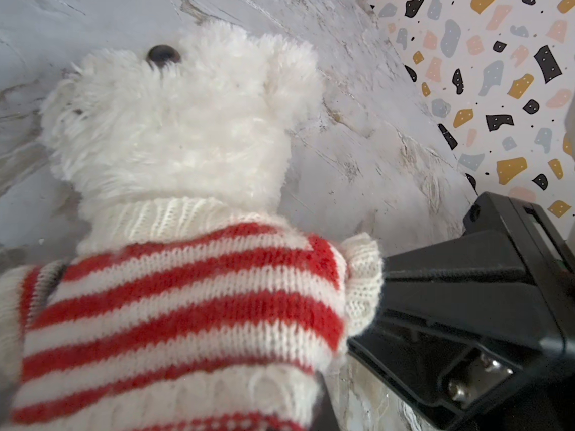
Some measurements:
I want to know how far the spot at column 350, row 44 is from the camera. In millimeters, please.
Approximately 512mm.
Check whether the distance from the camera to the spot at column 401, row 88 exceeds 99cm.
No.
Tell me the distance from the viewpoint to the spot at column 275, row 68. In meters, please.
Approximately 0.166m.
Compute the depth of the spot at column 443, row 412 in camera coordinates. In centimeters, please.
Approximately 13.0cm.
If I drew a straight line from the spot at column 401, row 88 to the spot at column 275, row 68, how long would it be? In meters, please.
Approximately 0.463m.
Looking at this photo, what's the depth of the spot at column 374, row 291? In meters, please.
Approximately 0.110m.
